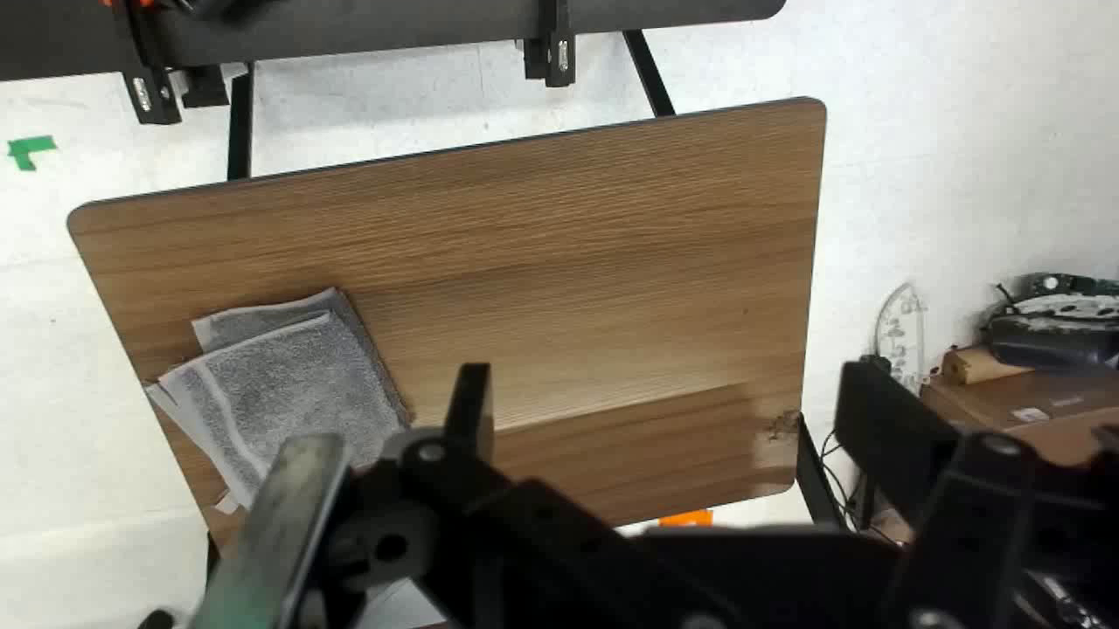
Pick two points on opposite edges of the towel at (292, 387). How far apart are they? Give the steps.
Actual size ≈ 17.4 cm
Endpoints: (180, 428), (378, 357)
Apparent size = √((378 − 180)² + (428 − 357)²) = 210 px
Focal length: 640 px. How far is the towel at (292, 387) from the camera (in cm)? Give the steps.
Depth = focal length × actual size ÷ apparent size = 640 × 17.4 ÷ 210 = 53.0 cm
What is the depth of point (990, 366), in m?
1.404
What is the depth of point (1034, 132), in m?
1.269
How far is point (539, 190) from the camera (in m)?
0.530
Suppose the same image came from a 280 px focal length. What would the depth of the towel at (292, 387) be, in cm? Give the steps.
Depth = focal length × actual size ÷ apparent size = 280 × 17.4 ÷ 210 = 23.2 cm
